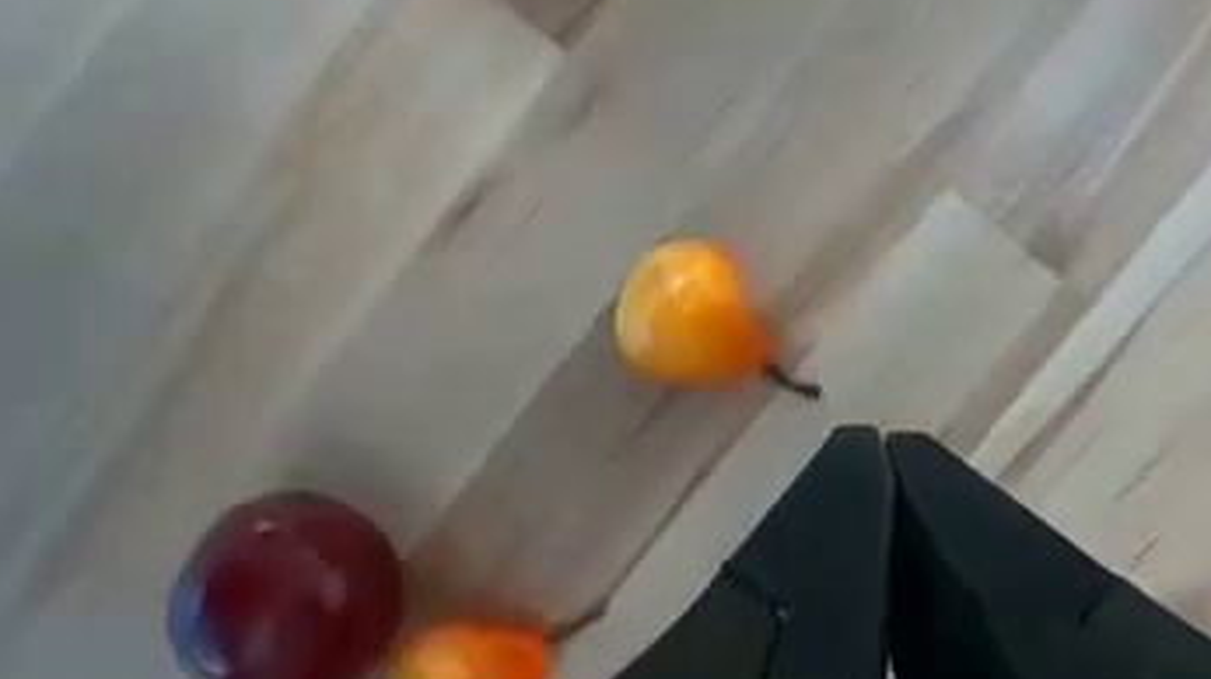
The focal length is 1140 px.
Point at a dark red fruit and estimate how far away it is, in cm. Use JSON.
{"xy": [288, 586], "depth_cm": 23.5}
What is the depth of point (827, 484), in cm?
9.2
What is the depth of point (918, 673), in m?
0.087
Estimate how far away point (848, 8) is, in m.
0.263
